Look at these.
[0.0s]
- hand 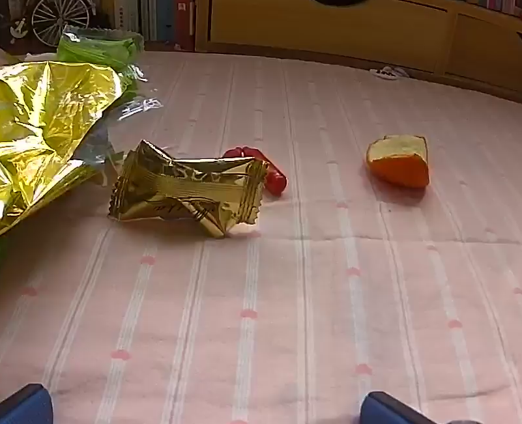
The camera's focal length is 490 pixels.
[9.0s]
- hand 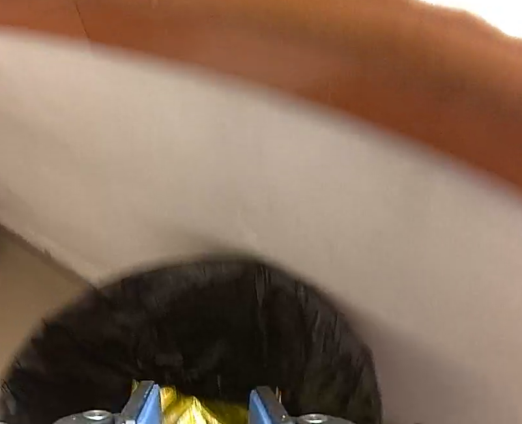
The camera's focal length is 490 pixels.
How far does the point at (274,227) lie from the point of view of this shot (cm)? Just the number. 30.7
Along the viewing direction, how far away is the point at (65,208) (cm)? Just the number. 52.4
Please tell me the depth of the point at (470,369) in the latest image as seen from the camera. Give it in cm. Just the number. 29.8
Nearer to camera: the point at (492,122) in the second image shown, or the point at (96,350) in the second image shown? point at (492,122) in the second image shown
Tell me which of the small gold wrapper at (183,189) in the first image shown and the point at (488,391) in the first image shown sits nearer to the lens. point at (488,391) in the first image shown
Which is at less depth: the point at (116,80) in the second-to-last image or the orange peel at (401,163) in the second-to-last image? point at (116,80) in the second-to-last image
